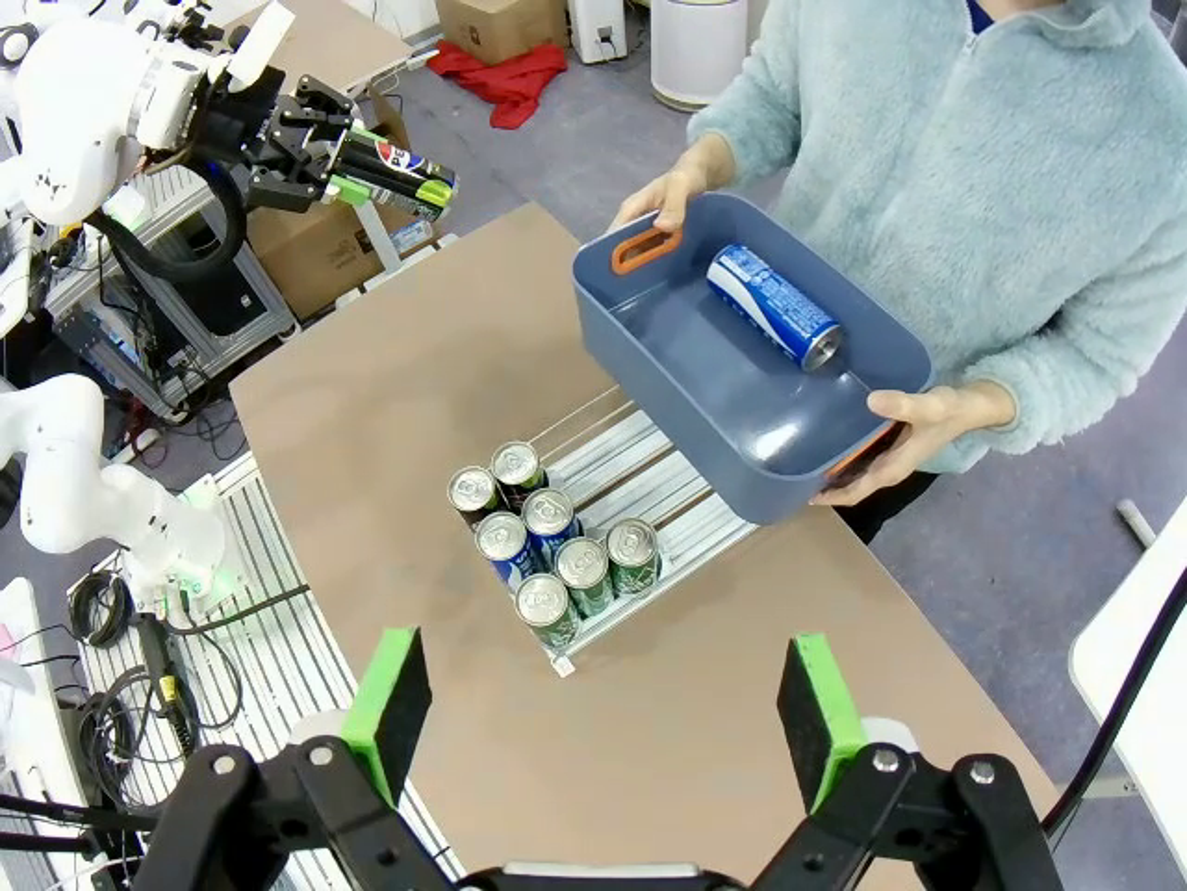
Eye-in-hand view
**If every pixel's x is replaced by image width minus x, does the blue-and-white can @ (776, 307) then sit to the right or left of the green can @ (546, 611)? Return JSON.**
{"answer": "left"}

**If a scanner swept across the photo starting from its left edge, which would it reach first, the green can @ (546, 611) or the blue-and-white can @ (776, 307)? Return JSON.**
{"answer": "the green can"}

